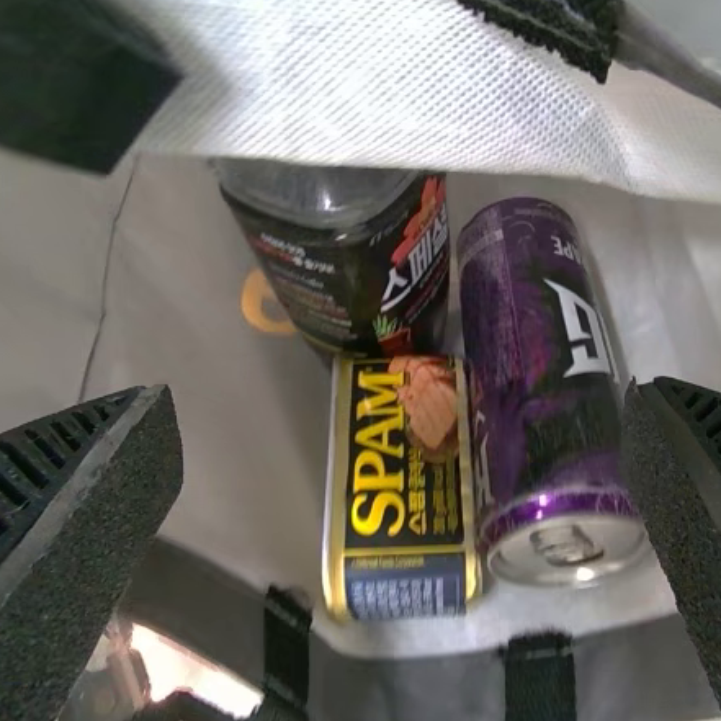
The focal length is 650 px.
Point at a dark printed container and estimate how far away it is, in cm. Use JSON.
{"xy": [350, 242], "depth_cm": 19.9}
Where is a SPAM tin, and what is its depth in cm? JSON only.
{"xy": [401, 558], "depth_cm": 20.8}
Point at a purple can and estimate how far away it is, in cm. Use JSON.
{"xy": [561, 522], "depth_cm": 19.4}
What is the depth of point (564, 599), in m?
0.235
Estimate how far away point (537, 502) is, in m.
0.195
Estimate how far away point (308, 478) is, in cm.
27.2
